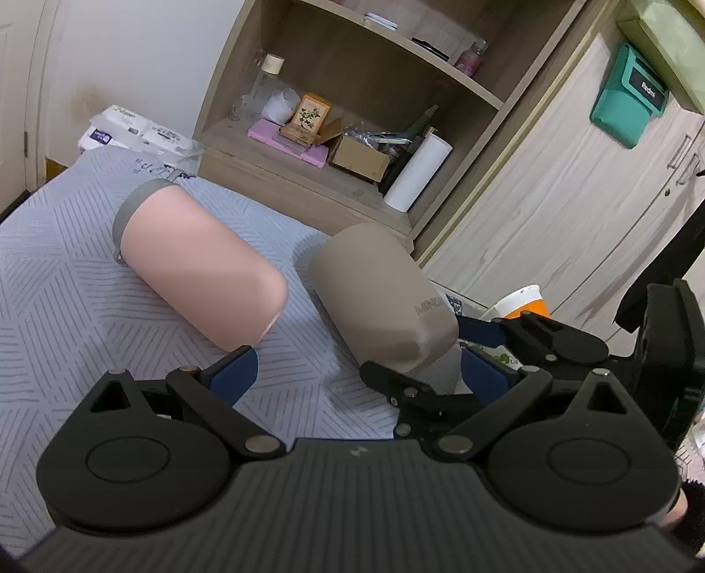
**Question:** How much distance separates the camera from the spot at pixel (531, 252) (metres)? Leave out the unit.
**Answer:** 0.609

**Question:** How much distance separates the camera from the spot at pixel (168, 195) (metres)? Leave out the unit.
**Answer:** 0.169

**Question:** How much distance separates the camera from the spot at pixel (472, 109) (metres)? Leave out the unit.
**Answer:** 0.585

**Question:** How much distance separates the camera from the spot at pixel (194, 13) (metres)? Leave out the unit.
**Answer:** 0.615

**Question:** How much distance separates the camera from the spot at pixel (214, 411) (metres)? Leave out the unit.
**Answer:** 0.071

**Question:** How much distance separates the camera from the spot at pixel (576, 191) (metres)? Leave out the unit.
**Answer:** 0.516

